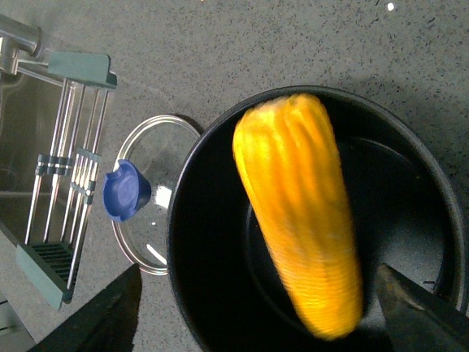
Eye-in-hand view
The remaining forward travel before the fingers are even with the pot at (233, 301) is 9 cm.
